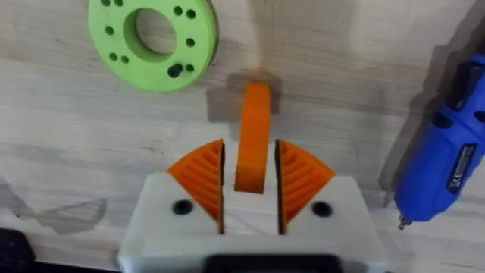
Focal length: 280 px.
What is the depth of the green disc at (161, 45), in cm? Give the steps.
Actual size ≈ 8.8 cm
Edges: (95, 45), (215, 45)
Apparent size = 215 - 95 = 120 px
Depth = focal length · actual size / apparent size = 280 · 8.8 / 120 = 20.5 cm
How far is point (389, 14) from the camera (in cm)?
19.7
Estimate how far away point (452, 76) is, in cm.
21.8
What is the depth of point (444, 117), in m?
0.209
